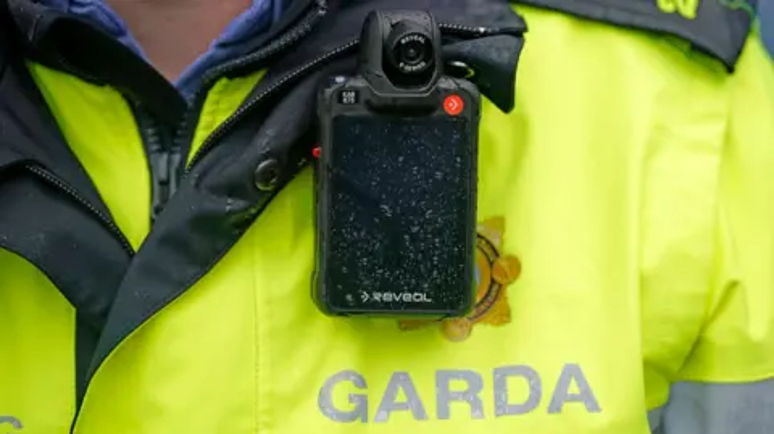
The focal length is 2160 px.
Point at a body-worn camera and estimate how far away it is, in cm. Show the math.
Location: (397, 179)
Endpoints: (391, 315), (403, 12)
Apparent size = sqrt((403 - 391)**2 + (315 - 12)**2) = 303 px
Actual size ~ 10.6 cm
Distance = focal length * actual size / apparent size = 2160 * 10.6 / 303 = 75.6 cm
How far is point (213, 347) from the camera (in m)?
0.770
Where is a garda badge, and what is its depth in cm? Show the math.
Location: (486, 286)
Endpoints: (453, 341), (503, 221)
Apparent size = sqrt((503 - 453)**2 + (341 - 221)**2) = 130 px
Actual size ~ 4.7 cm
Distance = focal length * actual size / apparent size = 2160 * 4.7 / 130 = 78.1 cm
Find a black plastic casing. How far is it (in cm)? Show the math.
Location: (397, 112)
Endpoints: (397, 12), (400, 315)
Apparent size = sqrt((400 - 397)**2 + (315 - 12)**2) = 303 px
Actual size ~ 10.6 cm
Distance = focal length * actual size / apparent size = 2160 * 10.6 / 303 = 75.6 cm
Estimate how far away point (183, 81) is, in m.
0.814
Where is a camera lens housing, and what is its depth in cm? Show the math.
Location: (410, 54)
Endpoints: (407, 21), (411, 84)
Apparent size = sqrt((411 - 407)**2 + (84 - 21)**2) = 63 px
Actual size ~ 2.2 cm
Distance = focal length * actual size / apparent size = 2160 * 2.2 / 63 = 75.4 cm
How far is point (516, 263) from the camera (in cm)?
79.3
